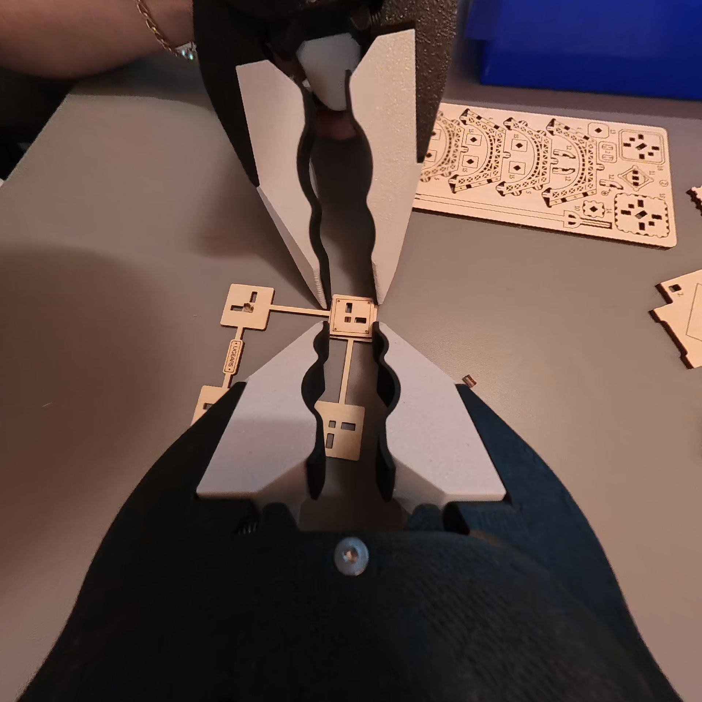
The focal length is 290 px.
Of the two, point (310, 37) and point (558, 359), which is closest to the camera?
Point (310, 37)

how far away is point (361, 508) from the camera in this shot
0.134 m

Which sits in front relative to the camera, point (555, 678) or point (673, 399)?
Point (555, 678)

What's the straight distance from point (555, 678) over to point (558, 359)?
0.143 m

What's the distance between point (310, 37) and point (361, 508)?
0.199 m

Point (104, 208) — depth?
0.191 m

